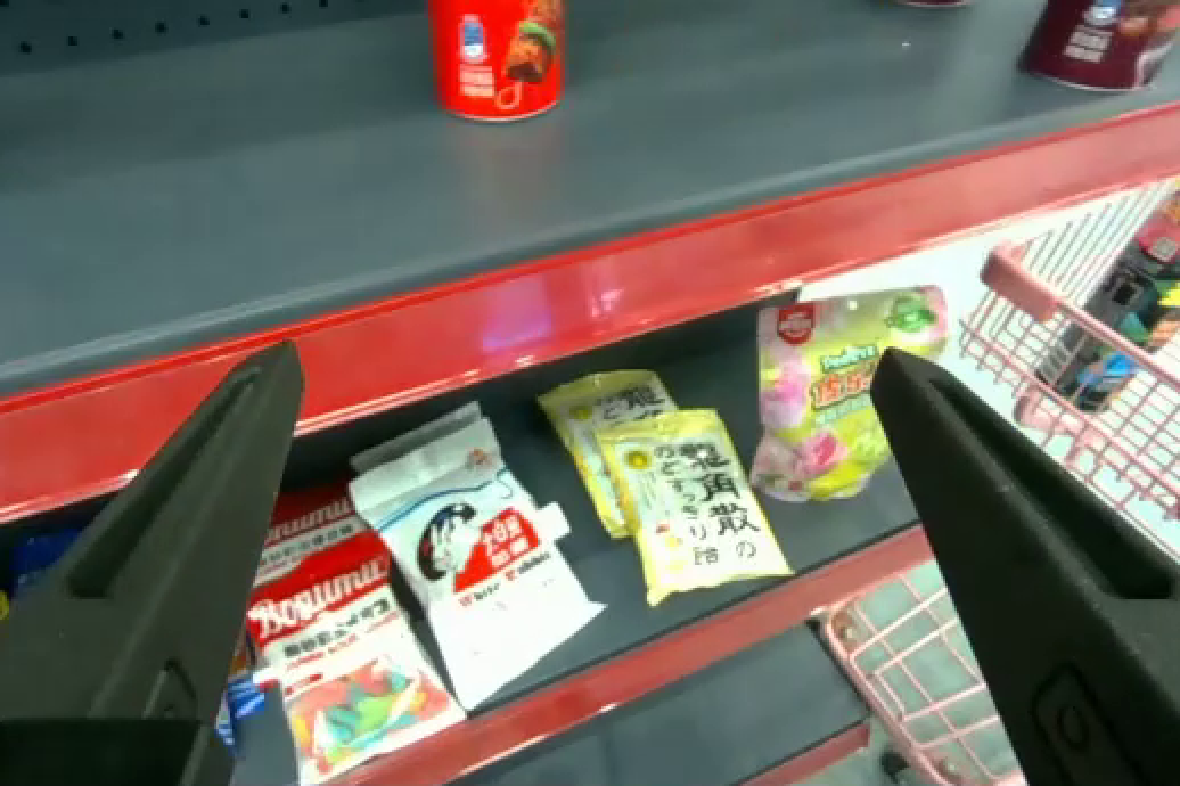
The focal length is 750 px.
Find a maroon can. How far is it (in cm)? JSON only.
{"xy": [1112, 26], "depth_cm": 37.4}
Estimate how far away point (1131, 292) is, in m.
0.604
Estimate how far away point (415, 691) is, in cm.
57.8
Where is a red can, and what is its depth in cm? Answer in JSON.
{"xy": [495, 17], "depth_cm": 34.5}
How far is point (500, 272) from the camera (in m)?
0.280
